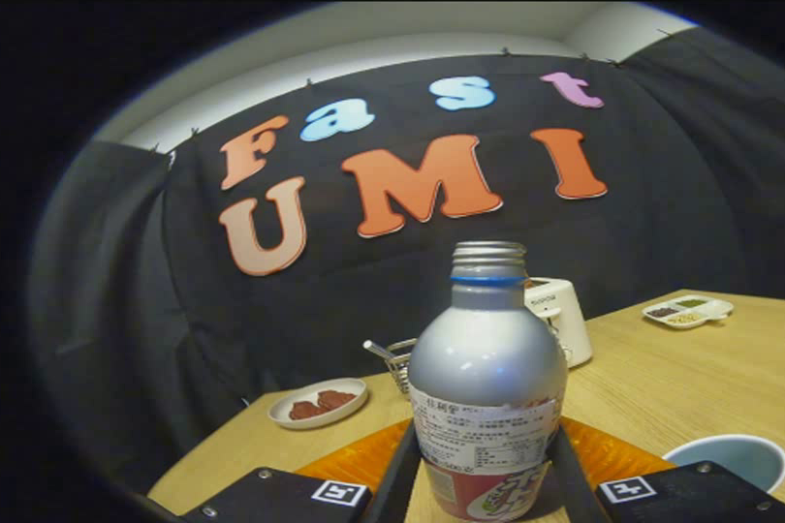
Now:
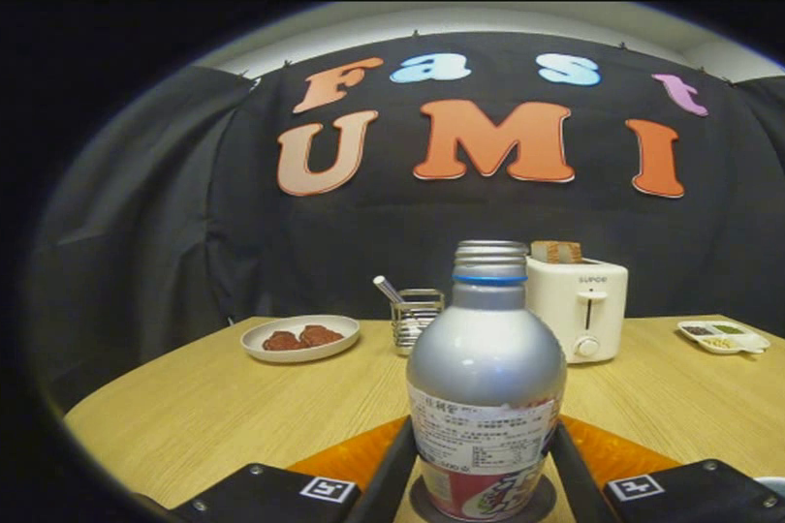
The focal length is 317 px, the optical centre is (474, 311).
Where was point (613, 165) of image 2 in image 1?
[533, 180]
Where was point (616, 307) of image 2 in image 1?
[574, 317]
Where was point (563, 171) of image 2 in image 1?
[491, 200]
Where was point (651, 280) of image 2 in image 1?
[606, 276]
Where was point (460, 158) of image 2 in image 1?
[395, 209]
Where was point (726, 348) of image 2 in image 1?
[692, 321]
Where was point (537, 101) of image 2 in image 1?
[444, 135]
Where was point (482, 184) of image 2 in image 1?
[423, 230]
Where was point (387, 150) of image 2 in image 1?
[326, 215]
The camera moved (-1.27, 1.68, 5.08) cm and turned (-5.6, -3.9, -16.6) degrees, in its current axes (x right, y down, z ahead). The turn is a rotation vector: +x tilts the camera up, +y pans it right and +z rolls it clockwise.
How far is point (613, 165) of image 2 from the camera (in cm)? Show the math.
Same point in image 1: (533, 180)
Lens distortion: too large to triangulate
Depth by eye ≈ 65.4 cm
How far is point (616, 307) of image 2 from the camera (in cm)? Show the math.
Same point in image 1: (574, 317)
Lens distortion: too large to triangulate
Depth by eye ≈ 40.9 cm
